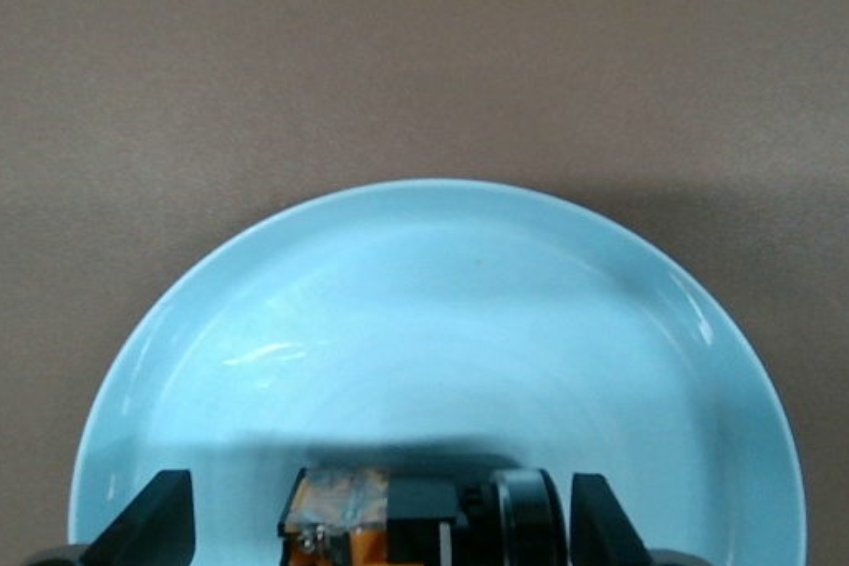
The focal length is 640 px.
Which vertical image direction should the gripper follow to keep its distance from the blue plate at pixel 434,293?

down

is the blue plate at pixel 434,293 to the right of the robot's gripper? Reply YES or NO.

YES

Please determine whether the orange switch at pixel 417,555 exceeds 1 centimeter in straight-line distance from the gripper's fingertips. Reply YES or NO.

YES

